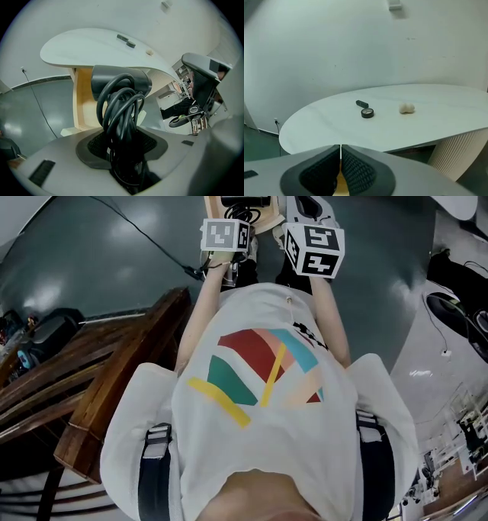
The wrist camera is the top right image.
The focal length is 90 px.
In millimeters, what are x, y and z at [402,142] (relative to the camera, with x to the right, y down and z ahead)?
(98, 111, 234)

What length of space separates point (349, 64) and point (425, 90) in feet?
1.78

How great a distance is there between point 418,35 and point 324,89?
85.6 cm

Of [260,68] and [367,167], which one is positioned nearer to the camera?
[367,167]

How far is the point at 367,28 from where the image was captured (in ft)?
1.96

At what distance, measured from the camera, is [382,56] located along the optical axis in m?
0.66

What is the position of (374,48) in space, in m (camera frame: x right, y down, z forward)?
(0.075, -0.353, 0.645)

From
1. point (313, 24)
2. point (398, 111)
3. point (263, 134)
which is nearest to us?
point (398, 111)

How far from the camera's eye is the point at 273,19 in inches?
20.42

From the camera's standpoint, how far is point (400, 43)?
24.66 inches

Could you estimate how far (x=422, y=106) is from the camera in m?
0.38

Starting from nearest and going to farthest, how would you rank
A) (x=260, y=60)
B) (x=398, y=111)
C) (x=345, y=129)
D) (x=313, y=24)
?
(x=345, y=129), (x=398, y=111), (x=313, y=24), (x=260, y=60)

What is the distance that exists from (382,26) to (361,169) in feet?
2.55

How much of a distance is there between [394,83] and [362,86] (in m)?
0.24

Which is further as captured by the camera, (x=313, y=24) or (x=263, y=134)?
(x=263, y=134)

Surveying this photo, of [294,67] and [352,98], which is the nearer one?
[352,98]

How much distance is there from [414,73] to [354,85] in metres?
0.47

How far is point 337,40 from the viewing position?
2.070ft

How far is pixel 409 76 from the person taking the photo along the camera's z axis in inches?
27.48

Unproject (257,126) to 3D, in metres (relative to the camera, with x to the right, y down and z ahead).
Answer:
(-2.397, 0.683, 1.188)

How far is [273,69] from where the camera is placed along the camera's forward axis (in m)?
0.73

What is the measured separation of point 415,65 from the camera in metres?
0.67

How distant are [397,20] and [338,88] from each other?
68.8cm
